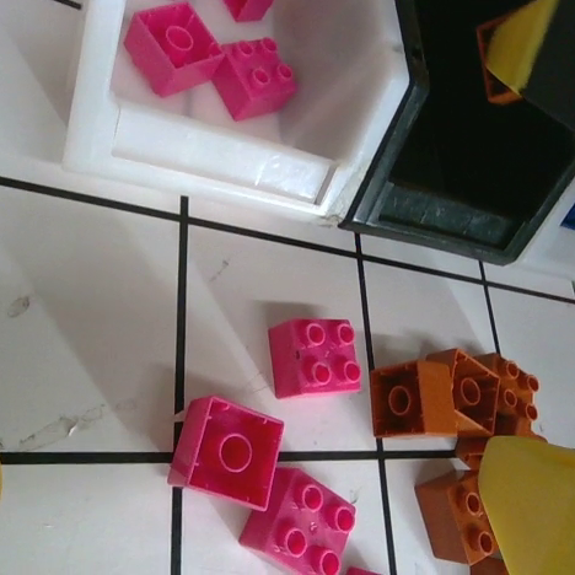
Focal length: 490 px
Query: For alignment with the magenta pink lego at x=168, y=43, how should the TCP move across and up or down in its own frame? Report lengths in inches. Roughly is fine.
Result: In the tool frame, pointing the fingers straight at the magenta pink lego at x=168, y=43 calls for a shift of 1 in to the left and 3 in up.
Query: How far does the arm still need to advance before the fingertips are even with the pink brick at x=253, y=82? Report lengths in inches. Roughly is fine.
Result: Looking down the gripper's axis, the fingertips are behind the pink brick at x=253, y=82 by 7 in.
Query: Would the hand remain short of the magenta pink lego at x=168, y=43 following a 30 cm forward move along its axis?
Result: no
